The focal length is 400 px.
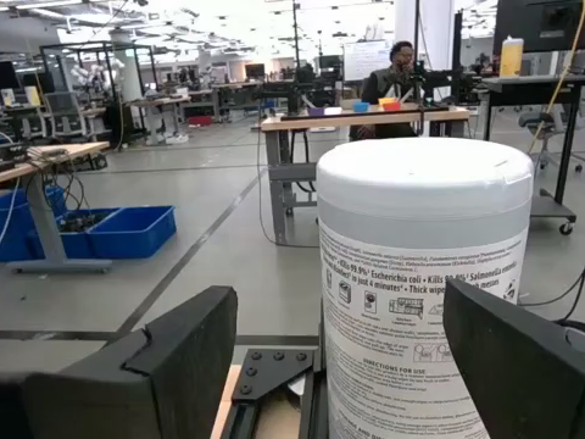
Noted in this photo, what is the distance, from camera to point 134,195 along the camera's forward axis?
360.5 centimetres

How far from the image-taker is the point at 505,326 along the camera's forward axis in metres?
0.08

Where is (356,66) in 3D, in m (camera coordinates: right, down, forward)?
(0.773, -1.847, 4.756)

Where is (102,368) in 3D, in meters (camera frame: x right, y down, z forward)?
(-0.029, 0.023, 0.060)

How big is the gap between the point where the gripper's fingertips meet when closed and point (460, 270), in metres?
0.08

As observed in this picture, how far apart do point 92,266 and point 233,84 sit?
358.0cm

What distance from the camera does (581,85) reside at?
2.22m

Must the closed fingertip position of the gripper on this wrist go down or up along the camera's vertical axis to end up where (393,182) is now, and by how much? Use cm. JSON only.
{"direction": "up", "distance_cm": 3.6}

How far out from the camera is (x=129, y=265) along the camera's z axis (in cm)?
249.1

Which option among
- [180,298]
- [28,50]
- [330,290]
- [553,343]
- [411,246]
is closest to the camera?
[553,343]

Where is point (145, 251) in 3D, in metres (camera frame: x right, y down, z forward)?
(-0.963, 0.212, 2.602)

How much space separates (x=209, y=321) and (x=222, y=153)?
16.172 feet

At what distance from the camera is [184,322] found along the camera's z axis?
3.06 inches

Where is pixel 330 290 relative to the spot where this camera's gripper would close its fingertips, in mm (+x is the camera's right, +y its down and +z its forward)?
(8, 17, 96)

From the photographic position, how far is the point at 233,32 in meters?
5.15

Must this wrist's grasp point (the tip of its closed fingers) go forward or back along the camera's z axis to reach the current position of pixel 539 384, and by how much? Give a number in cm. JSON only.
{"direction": "back", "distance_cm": 4.2}

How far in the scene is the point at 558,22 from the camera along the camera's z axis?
2.17 metres

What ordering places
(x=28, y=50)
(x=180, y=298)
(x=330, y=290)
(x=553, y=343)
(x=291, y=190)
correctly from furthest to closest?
(x=28, y=50)
(x=291, y=190)
(x=180, y=298)
(x=330, y=290)
(x=553, y=343)

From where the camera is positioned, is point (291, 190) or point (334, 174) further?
point (291, 190)

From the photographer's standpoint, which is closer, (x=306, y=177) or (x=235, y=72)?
(x=306, y=177)

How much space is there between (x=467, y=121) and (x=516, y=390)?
2454 millimetres

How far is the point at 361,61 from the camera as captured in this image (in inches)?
186.70

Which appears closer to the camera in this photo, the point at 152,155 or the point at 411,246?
the point at 411,246

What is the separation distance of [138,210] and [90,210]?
0.42m

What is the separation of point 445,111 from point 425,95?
0.26 metres

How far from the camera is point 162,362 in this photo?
0.06 meters

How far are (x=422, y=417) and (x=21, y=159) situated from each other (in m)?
2.31
